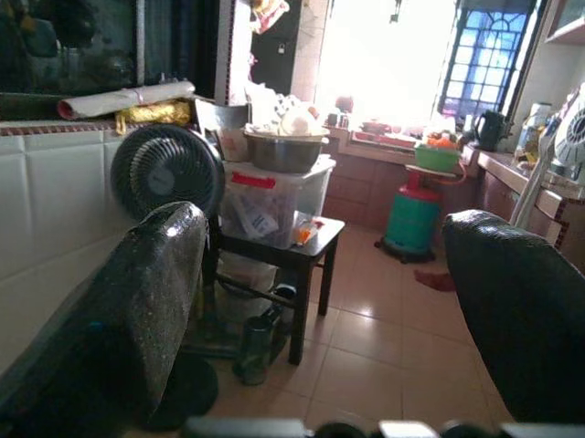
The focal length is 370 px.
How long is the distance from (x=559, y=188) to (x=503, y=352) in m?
1.395

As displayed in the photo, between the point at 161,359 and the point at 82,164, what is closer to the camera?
the point at 161,359

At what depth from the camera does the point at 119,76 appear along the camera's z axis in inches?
37.73

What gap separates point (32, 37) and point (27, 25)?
23 mm

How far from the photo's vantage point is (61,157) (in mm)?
763

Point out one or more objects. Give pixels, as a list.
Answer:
- bright window (484, 60)

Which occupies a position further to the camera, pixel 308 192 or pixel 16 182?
pixel 308 192

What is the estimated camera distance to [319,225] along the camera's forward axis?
1.398 metres

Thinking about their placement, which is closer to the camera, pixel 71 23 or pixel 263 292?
pixel 71 23

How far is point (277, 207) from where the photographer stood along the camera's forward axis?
112.3cm

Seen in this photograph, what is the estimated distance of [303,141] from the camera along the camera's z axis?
1.095m

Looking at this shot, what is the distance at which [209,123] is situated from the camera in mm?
1214

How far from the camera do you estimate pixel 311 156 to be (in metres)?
1.146

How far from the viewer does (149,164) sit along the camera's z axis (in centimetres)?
81.5

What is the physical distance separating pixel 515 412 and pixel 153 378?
0.234 feet

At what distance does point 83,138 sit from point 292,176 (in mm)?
542

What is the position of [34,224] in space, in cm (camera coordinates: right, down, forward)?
(-50.4, 2.1, 73.0)

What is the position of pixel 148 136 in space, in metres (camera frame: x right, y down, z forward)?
(-0.312, -0.170, 0.813)
